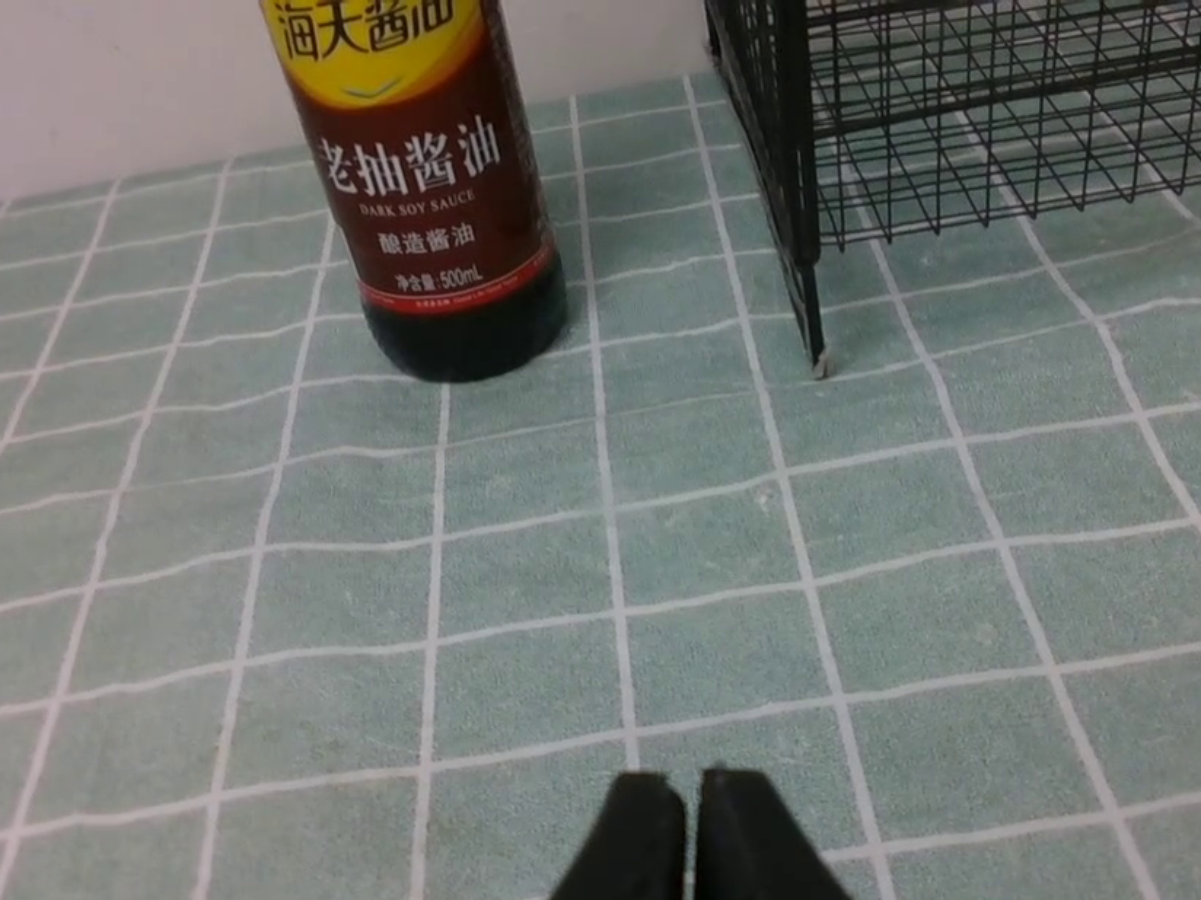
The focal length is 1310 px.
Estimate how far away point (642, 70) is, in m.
0.54
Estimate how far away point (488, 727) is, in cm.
30.1
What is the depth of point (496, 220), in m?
0.37
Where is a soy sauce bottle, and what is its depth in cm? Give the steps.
Pixel: (443, 219)
Opposite edges: (328, 200), (532, 151)
Size in the image = sqrt((532 - 328)**2 + (200 - 151)**2) = 210 px
True size ~ 5.8 cm
Distance from the camera = focal length * true size / size in the image = 1310 * 5.8 / 210 = 36.2 cm
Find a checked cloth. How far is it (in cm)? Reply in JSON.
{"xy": [1034, 657], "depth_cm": 29.9}
